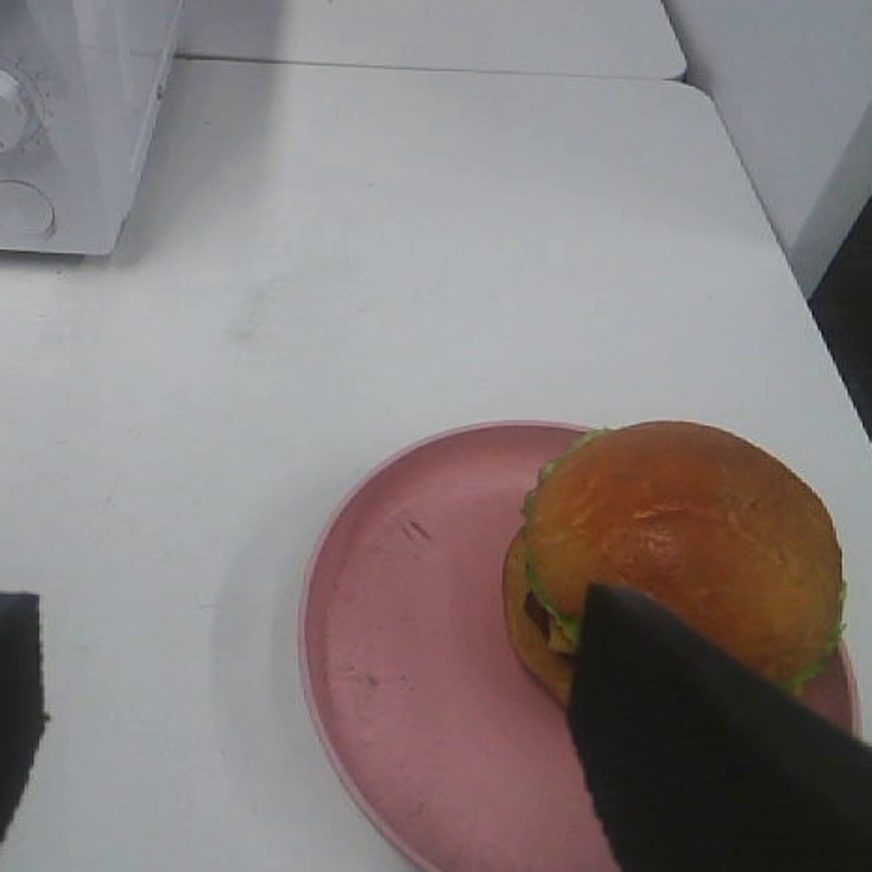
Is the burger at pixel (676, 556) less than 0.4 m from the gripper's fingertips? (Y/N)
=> Y
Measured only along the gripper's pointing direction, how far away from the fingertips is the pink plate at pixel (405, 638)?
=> 21.6 cm
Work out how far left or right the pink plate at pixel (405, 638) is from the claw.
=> right by 4.3 cm
